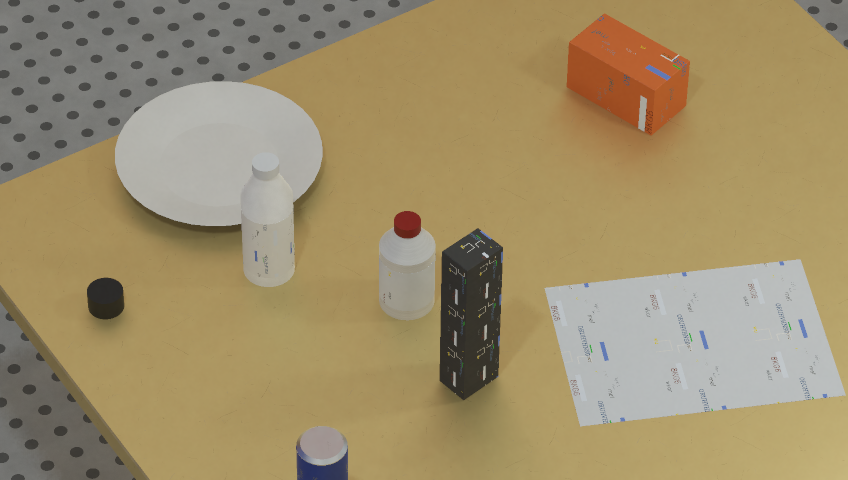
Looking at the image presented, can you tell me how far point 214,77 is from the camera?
5.027 meters

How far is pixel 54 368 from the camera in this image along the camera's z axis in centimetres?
376.1

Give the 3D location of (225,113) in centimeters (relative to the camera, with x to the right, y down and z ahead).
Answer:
(-23.5, -15.0, 401.0)

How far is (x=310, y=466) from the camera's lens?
347.6cm

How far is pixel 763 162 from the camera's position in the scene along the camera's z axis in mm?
3972

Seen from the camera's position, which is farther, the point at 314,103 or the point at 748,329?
the point at 314,103

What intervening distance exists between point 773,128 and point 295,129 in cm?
56.6

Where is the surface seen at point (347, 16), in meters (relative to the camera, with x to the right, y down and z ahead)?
(-0.116, -0.338, 5.124)

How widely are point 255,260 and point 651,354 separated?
455mm

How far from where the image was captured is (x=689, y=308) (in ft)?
12.489

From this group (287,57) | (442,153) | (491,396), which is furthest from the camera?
(287,57)

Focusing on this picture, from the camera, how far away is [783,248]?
152.53 inches

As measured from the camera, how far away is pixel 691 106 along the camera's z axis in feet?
13.248

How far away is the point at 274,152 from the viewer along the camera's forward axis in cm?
397.1

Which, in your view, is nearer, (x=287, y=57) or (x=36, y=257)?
(x=36, y=257)

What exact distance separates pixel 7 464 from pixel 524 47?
94.3cm

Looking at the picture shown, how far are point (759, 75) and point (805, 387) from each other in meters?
0.504
